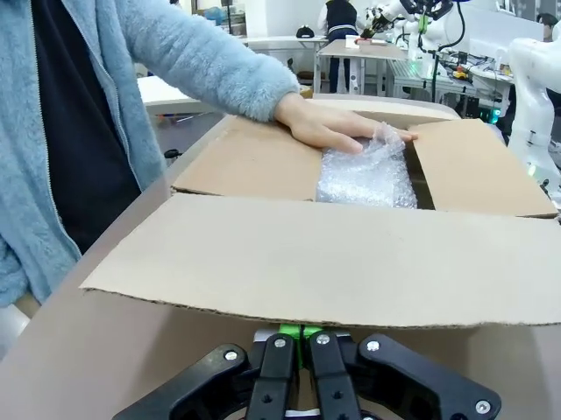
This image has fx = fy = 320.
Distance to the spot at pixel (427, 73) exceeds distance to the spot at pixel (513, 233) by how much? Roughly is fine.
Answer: The spot at pixel (427, 73) is farther by 72 inches.
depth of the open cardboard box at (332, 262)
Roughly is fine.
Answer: Close to 7 inches.
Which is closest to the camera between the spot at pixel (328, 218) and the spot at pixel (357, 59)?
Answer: The spot at pixel (328, 218) is closer.
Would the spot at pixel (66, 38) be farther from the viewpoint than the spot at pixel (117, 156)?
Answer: No
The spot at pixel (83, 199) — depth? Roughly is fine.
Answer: The camera is 17 inches from the spot at pixel (83, 199).
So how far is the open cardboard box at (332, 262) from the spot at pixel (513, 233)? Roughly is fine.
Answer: That's roughly 6 inches.
